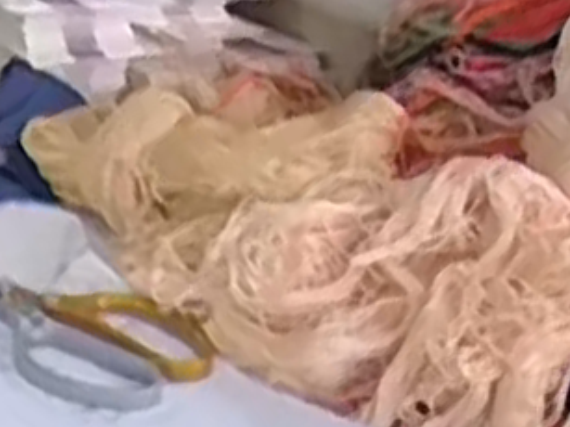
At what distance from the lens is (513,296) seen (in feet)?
2.174

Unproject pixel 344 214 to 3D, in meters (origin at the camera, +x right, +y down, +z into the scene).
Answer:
(0.034, 0.001, 0.747)

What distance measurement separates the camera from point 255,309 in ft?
2.366

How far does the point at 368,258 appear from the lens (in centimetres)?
71.8

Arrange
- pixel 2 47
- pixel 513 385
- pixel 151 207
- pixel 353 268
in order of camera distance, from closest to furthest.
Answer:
pixel 513 385, pixel 353 268, pixel 151 207, pixel 2 47

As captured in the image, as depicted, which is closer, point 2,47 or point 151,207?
point 151,207

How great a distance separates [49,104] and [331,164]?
0.810ft

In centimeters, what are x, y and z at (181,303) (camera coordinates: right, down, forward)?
(-5.8, 5.0, 74.8)

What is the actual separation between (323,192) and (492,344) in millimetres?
162

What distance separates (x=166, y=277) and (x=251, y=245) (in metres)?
0.054

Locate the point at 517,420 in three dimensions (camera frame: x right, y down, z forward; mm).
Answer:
(110, 98, 621)

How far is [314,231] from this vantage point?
736mm

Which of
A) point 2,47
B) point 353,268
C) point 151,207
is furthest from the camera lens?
point 2,47

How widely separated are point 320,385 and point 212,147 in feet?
0.640

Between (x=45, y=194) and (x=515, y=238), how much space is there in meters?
0.357

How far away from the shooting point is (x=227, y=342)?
2.401 ft

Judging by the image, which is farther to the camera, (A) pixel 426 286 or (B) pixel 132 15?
(B) pixel 132 15

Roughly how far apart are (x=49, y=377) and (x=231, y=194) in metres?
0.159

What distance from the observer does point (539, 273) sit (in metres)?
0.670

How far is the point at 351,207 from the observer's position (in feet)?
2.475

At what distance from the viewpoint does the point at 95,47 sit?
0.941 m

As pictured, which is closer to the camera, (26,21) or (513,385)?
(513,385)

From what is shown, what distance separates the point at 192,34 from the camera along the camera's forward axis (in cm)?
99.6
